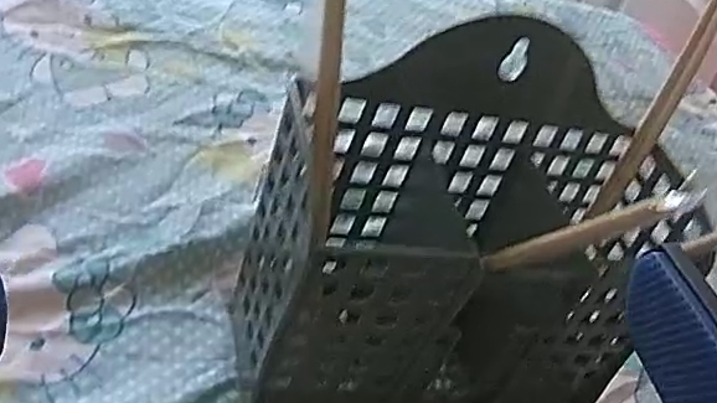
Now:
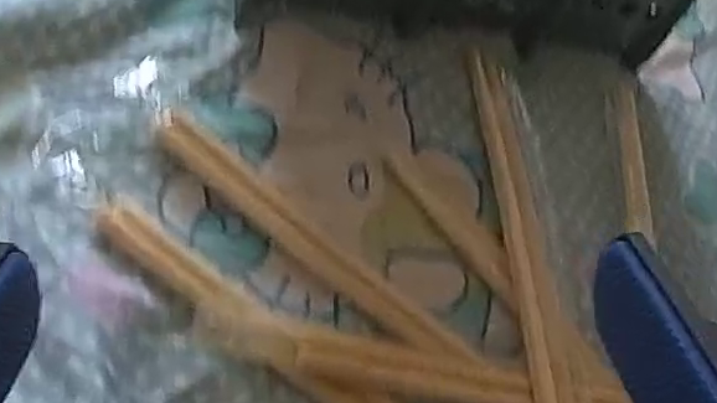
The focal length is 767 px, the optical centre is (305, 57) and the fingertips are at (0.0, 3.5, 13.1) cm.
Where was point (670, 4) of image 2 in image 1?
[604, 367]
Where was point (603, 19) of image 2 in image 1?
[548, 385]
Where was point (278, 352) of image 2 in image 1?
out of view
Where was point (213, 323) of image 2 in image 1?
out of view
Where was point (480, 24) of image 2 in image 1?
out of view
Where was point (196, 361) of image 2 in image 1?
out of view
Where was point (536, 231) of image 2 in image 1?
out of view
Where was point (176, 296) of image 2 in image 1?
out of view
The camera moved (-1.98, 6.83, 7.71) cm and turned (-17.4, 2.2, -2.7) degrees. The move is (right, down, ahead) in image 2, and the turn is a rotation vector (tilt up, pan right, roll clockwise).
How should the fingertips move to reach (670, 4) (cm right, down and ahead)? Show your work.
In image 1: (604, 367)
Lens distortion: large, but it mostly cancels out here
Corrected for the turn = (604, 367) rotated by (17.4, -2.2, 2.7) degrees = (542, 128)
Disparity in x = 542 - 670 = -128 px
Pixels from centre = 542 - 305 = 237 px
Depth = (focal length × move right - pixels from centre × move ahead) / disparity = (767 × (-1.98) - 237 × 7.71) / (-128) = (-1518.66 - 1827.27) / (-128) = -3345.93 / (-128) = 26.1 cm
Right of the camera ≈ 13.5 cm
Down from the camera ≈ -2.0 cm
From the fingertips = (right, down, depth) - fingertips = (13.5, -2.0, 26.1) - (0.0, 3.5, 13.1) = (13.5, -5.5, 13.0) cm
Would the fingertips close on that exact spot? no
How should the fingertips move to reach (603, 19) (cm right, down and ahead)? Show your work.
In image 1: (548, 385)
Lens distortion: too large to triangulate
Estimated depth ≈ 27.4 cm
Right of the camera ≈ 11.3 cm
Down from the camera ≈ -1.4 cm
From the fingertips = (right, down, depth) - fingertips = (11.3, -1.4, 27.4) - (0.0, 3.5, 13.1) = (11.3, -4.9, 14.3) cm
Would the fingertips close on that exact spot? no
